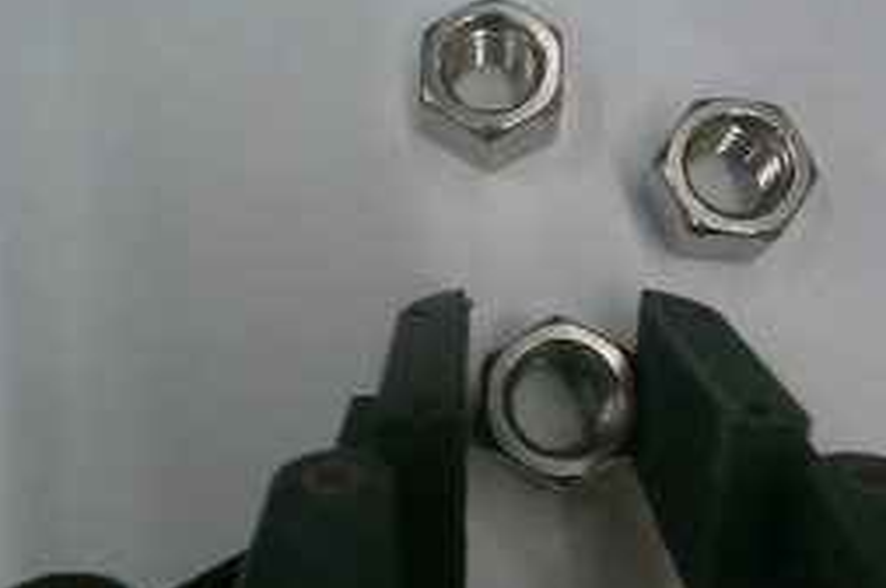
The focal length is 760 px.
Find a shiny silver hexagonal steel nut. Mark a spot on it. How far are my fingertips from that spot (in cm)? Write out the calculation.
Where the fingertips would meet: at (542, 369), depth ~ 11.2 cm
Shiny silver hexagonal steel nut: at (558, 344), depth ~ 9.0 cm
Ahead = object depth - fingertip depth = 9.0 - 11.2 = -2.2 cm
Right of the fingertips ~ 0.0 cm
Down from the fingertips ~ -0.4 cm
Distance = sqrt(ahead**2 + right**2 + down**2) = sqrt((-2.2)**2 + 0.0**2 + (-0.4)**2) = 2.2 cm
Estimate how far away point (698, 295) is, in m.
0.113
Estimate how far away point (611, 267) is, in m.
0.115
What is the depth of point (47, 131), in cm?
12.0
